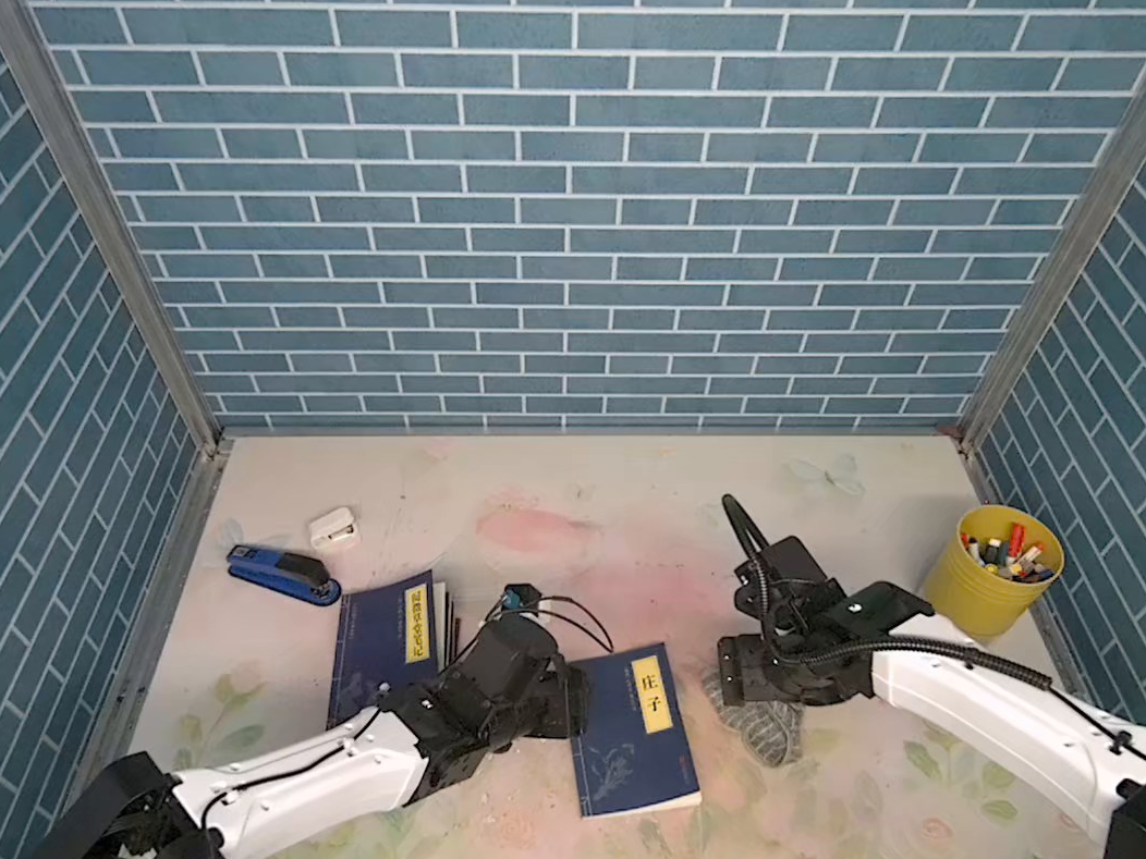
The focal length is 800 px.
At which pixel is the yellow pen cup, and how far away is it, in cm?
(963, 593), 91.6 cm
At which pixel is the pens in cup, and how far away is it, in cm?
(1010, 559), 95.9 cm
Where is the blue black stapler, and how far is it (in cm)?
(303, 576), 102.0 cm
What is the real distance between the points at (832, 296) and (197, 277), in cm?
84.7
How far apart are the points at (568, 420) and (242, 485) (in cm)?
49.9
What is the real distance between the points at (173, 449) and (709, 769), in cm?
88.4
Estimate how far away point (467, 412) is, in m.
1.246
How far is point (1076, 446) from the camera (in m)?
1.030
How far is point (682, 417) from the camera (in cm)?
126.4
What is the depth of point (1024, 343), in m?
1.130
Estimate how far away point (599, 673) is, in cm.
96.3
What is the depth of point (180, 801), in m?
0.459
